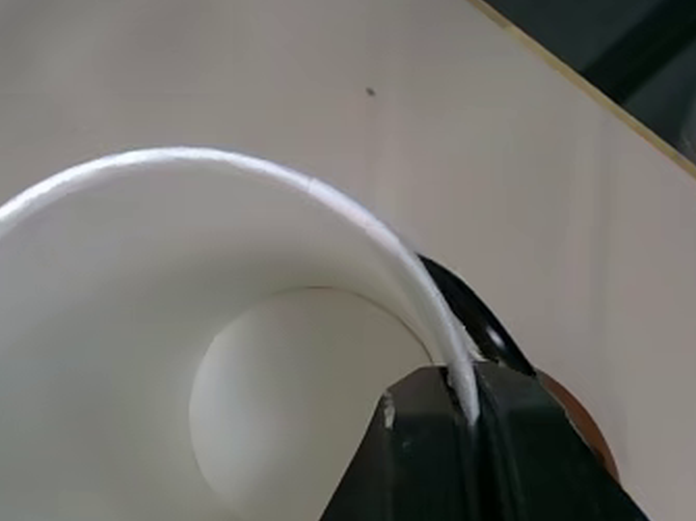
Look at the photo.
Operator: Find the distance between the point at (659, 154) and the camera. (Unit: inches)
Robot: 11.2 inches.
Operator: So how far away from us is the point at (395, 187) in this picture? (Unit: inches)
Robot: 12.6 inches, roughly.
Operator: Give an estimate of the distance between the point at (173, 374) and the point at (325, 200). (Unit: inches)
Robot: Somewhere around 2.9 inches.
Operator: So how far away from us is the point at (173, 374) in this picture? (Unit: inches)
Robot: 5.7 inches from the camera.
